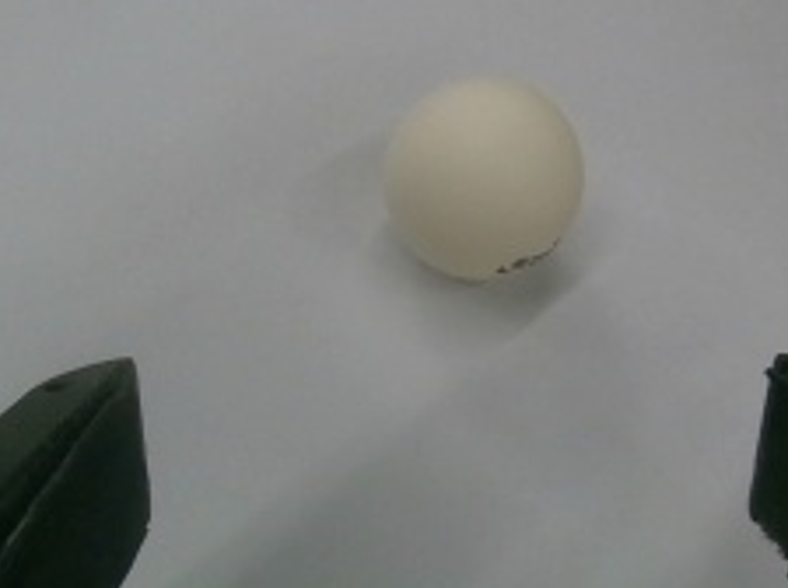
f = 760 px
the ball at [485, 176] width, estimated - 3.8 centimetres
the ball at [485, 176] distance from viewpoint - 13.9 centimetres
